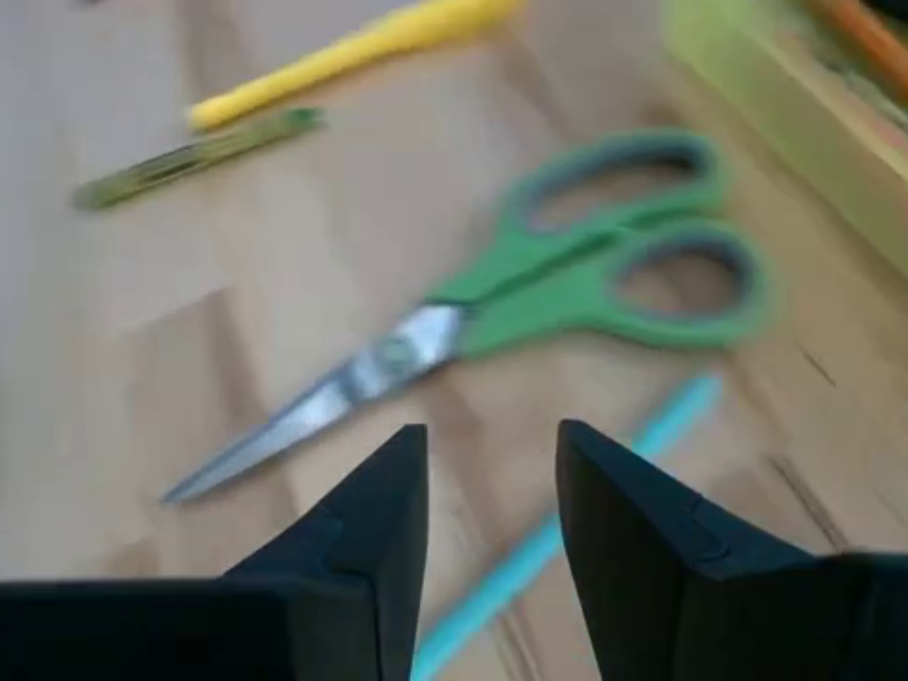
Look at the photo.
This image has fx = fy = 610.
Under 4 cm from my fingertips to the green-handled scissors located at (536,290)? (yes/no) no
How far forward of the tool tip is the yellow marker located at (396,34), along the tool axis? 15.6 cm or so.
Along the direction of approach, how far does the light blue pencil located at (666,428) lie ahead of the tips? About 5.2 cm along the axis.
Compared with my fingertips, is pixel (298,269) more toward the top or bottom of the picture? Pixel (298,269) is closer to the top edge than the fingertips.
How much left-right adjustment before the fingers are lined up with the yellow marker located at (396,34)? 2.4 cm left, roughly.
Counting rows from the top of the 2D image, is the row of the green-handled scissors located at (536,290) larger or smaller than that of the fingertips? The row number is smaller for the green-handled scissors located at (536,290).
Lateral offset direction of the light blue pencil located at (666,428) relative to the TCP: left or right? Hmm, right.
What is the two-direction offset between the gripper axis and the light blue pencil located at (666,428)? The gripper should go 5.3 cm right and 2.5 cm down.
